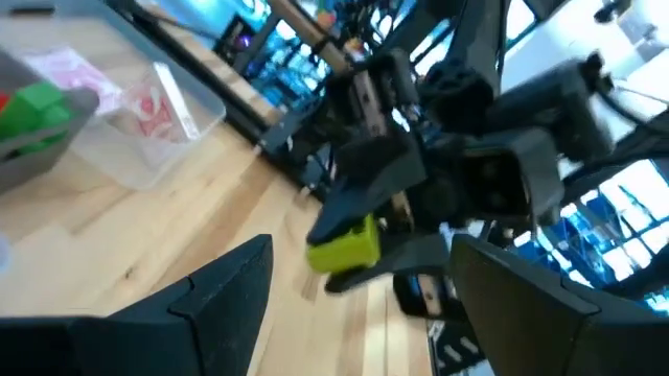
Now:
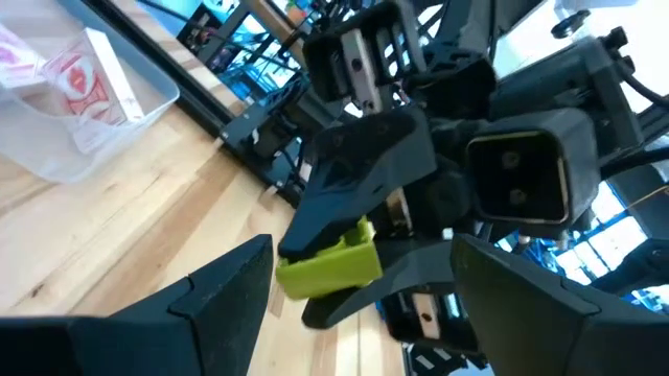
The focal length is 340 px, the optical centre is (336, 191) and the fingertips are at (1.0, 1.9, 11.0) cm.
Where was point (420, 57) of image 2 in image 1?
[413, 93]
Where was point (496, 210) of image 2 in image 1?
[481, 208]
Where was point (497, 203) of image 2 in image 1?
[480, 202]
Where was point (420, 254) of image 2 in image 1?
[416, 243]
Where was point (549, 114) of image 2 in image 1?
[517, 134]
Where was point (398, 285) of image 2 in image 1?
[398, 266]
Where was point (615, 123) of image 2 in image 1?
[583, 137]
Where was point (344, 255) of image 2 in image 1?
[352, 242]
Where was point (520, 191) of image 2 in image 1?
[499, 194]
